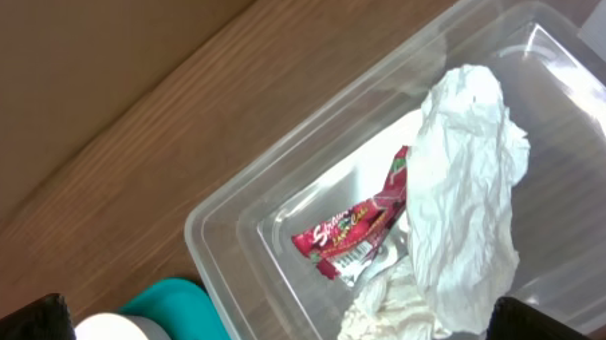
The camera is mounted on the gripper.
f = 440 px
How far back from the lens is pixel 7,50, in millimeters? 327 millimeters
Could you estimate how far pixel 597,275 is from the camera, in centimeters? 32 centimeters
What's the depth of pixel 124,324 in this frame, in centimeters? 38 centimeters
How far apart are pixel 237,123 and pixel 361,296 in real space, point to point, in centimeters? 20 centimeters
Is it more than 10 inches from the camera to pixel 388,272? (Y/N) Y
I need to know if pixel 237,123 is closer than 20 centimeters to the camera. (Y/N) N
